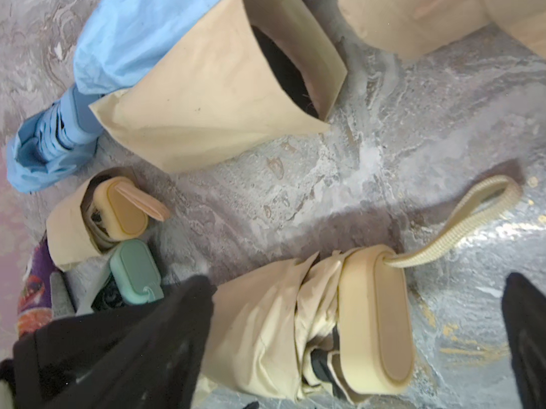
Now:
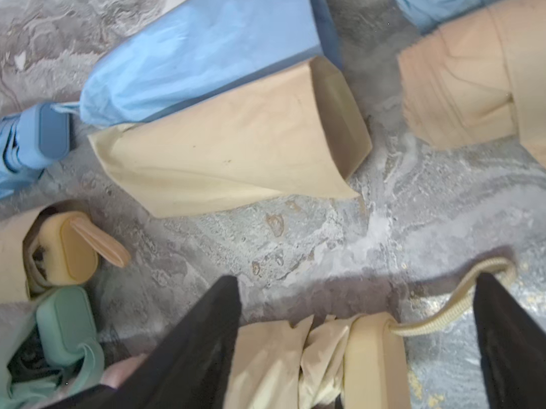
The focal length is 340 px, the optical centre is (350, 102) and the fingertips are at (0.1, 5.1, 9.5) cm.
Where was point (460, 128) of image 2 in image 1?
[411, 23]
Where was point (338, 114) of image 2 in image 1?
[306, 41]
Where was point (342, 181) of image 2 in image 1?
[303, 112]
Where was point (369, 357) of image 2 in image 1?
[359, 290]
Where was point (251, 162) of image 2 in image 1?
[216, 107]
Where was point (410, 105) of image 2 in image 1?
[347, 7]
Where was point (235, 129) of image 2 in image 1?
[194, 75]
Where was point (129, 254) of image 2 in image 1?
[168, 209]
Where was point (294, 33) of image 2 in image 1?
out of view
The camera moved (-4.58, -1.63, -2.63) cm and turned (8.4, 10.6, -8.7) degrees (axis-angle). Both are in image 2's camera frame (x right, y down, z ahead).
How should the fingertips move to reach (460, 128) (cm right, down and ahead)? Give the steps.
Same point in image 1: (411, 23)
Lens distortion: small
Corrected for the turn = (411, 23) rotated by (-8.4, -10.6, 8.7) degrees = (354, 80)
Parallax in x = 354 - 460 = -106 px
Pixels from centre = 354 - 350 = 4 px
Depth = (focal length × move right - pixels from centre × move ahead) / parallax = (340 × (-4.58) - 4 × (-2.63)) / (-106) = (-1557.2 - (-10.52)) / (-106) = -1546.68 / (-106) = 14.6 cm
Right of the camera = (x - centre x) × depth / focal length = (460 - 350) × 14.6 / 340 = 4.7 cm
Down from the camera = (y - centre y) × depth / focal length = (128 - 102) × 14.6 / 340 = 1.1 cm
Offset = (right, down, depth) - fingertips = (4.7, 1.1, 14.6) - (0.1, 5.1, 9.5) = (4.6, -4.0, 5.1) cm
Between the fingers? no
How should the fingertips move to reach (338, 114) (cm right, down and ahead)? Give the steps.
Same point in image 1: (306, 41)
Lens distortion: small
Corrected for the turn = (306, 41) rotated by (-8.4, -10.6, 8.7) degrees = (248, 79)
Parallax in x = 248 - 338 = -90 px
Pixels from centre = 248 - 350 = -102 px
Depth = (focal length × move right - pixels from centre × move ahead) / parallax = (340 × (-4.58) - (-102) × (-2.63)) / (-90) = (-1557.2 - 268.26) / (-90) = -1825.46 / (-90) = 20.3 cm
Right of the camera = (x - centre x) × depth / focal length = (338 - 350) × 20.3 / 340 = -0.7 cm
Down from the camera = (y - centre y) × depth / focal length = (114 - 102) × 20.3 / 340 = 0.7 cm
Offset = (right, down, depth) - fingertips = (-0.7, 0.7, 20.3) - (0.1, 5.1, 9.5) = (-0.8, -4.4, 10.8) cm
Between the fingers? no
